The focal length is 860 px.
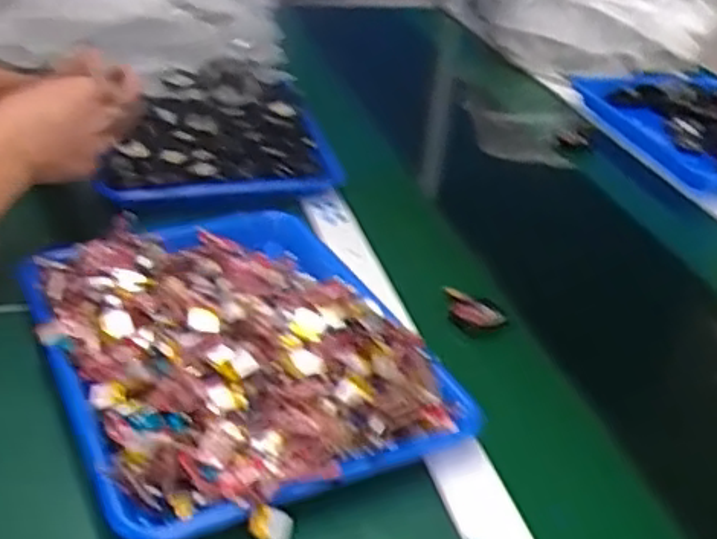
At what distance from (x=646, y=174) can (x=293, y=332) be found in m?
0.603

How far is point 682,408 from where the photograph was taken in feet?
4.893

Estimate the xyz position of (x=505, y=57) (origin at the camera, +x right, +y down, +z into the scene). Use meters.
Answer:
(0.232, -0.335, 1.359)

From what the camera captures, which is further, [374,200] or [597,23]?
[374,200]

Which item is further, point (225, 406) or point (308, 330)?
point (308, 330)

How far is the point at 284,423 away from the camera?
538 mm

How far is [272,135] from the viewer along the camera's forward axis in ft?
2.947

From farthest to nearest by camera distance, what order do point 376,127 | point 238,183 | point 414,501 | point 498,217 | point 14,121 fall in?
point 498,217 → point 376,127 → point 238,183 → point 14,121 → point 414,501

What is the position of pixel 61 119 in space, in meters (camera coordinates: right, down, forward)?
(-0.242, -0.122, 0.697)

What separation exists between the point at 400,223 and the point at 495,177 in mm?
221

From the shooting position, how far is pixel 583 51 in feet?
4.294

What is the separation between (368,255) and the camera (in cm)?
82.8

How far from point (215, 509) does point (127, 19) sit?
76.4 cm

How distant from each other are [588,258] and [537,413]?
0.960 meters

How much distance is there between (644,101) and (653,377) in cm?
63.3

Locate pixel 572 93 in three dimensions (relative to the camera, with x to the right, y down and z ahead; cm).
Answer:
(28.9, -23.7, 116.4)

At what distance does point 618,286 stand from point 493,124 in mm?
426

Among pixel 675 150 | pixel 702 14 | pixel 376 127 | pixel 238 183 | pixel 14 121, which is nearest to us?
pixel 14 121

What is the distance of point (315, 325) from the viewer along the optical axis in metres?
0.610

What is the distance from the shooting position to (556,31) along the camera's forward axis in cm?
133.0

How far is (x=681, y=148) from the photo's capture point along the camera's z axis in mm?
1016

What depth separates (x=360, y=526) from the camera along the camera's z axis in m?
0.516

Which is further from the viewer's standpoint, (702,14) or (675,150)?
(702,14)
